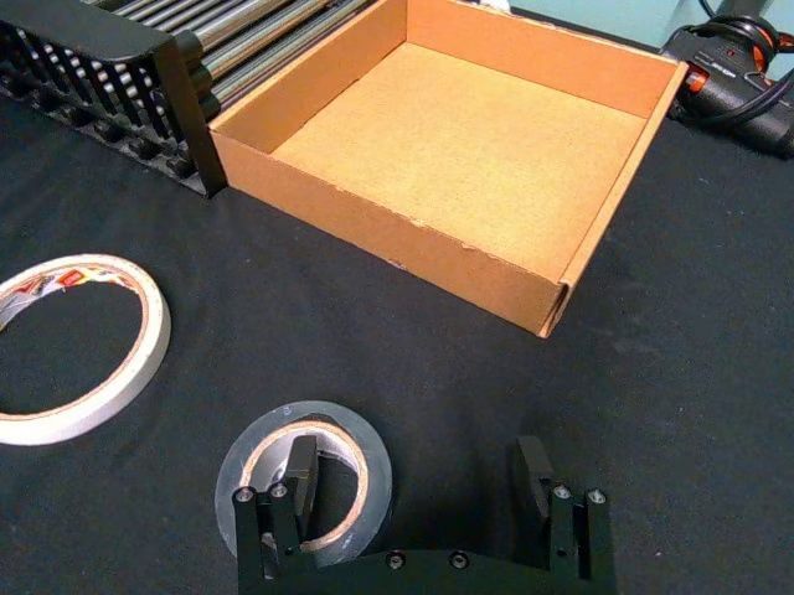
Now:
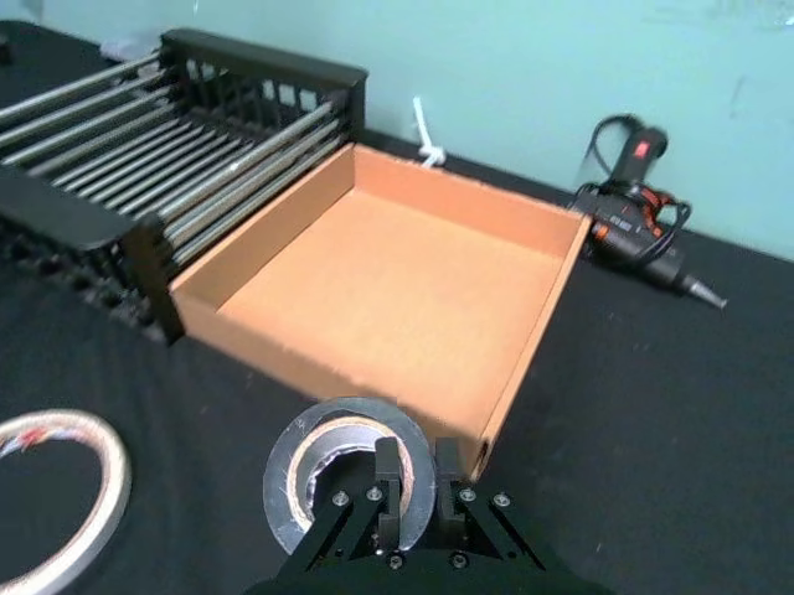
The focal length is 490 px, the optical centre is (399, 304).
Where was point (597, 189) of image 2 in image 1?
[696, 31]
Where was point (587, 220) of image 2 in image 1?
[683, 66]
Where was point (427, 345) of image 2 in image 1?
[490, 203]
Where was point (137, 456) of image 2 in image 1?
[176, 306]
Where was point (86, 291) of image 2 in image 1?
[120, 142]
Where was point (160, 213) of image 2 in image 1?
[196, 34]
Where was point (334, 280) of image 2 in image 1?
[386, 136]
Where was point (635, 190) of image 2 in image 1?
[747, 27]
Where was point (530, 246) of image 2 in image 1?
[608, 103]
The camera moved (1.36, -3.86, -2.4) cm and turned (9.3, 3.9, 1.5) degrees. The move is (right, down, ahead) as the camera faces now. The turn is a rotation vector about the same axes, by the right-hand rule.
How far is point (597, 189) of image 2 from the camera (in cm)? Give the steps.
Match in image 1: (696, 31)
Lens distortion: small
Without the rotation = (696, 31) rotated by (-9.3, -3.9, -1.5) degrees = (628, 129)
Shift in y = 129 - 189 = -60 px
Pixels from centre = 129 - 304 = -175 px
Depth = (focal length * move down - pixels from centre * move ahead) / shift = (490 * (-3.86) - (-175) * (-2.4)) / (-60) = (-1891.4 - 420) / (-60) = -2311.4 / (-60) = 38.5 cm
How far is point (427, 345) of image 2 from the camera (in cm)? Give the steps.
Match in image 1: (490, 203)
Lens distortion: small
Without the rotation = (490, 203) rotated by (-9.3, -3.9, -1.5) degrees = (453, 283)
Shift in y = 283 - 345 = -62 px
Pixels from centre = 283 - 304 = -21 px
Depth = (focal length * move down - pixels from centre * move ahead) / shift = (490 * (-3.86) - (-21) * (-2.4)) / (-62) = (-1891.4 - 50.4) / (-62) = -1941.8 / (-62) = 31.3 cm
